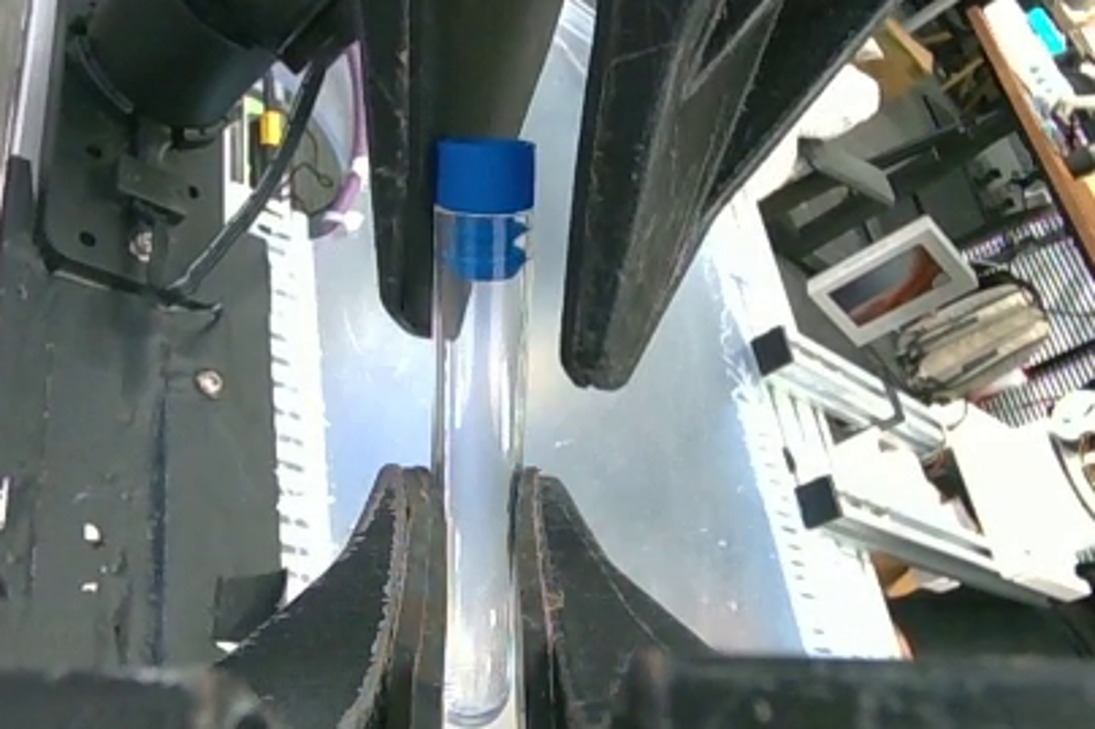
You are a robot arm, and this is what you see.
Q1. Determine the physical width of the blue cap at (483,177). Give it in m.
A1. roughly 0.012 m

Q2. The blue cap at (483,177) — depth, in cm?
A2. Maybe 13.1 cm.

